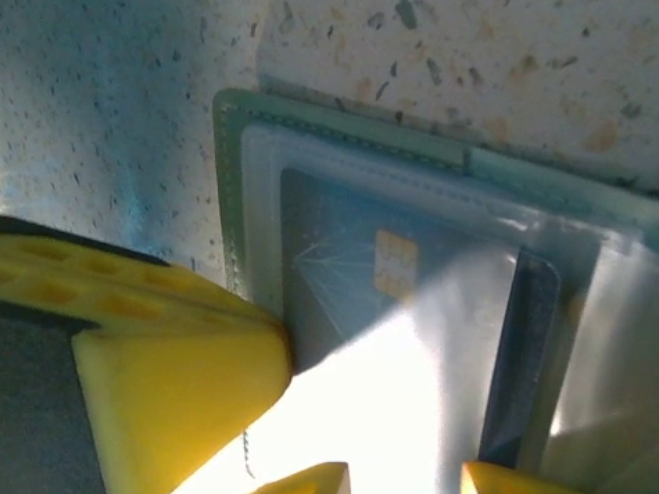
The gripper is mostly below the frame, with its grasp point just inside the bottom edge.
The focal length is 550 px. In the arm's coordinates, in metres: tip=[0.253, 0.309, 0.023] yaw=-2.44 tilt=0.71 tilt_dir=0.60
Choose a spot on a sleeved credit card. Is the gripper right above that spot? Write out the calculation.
Sleeved credit card: pixel (368, 289)
Going straight down, the gripper lands at: (433, 465)
Offset right in the image ≈ -0.015 m
Offset up in the image ≈ 0.031 m
Image right, in the arm's axes = (cos(yaw), sin(yaw)) = (cos(-2.44), sin(-2.44)) = (-0.764, -0.645)
Image up, in the arm's axes = (-sin(yaw), cos(yaw)) = (0.645, -0.764)
Move = offset right · image right + offset up · image up = -0.015 · (-0.764, -0.645) + 0.031 · (0.645, -0.764) = (0.031, -0.014) m
New position = tip + move = (0.253, 0.309) + (0.031, -0.014) = (0.284, 0.295) m
Length of the move = √(0.031² + (-0.014)²) = 0.034 m
Lined up (within 0.02 m)? 0.034 ≥ 0.02, so no
